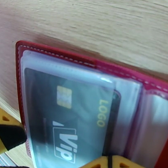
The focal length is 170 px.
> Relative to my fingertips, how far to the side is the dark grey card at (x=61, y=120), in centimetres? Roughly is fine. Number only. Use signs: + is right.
-3
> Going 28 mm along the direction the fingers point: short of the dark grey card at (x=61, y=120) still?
no
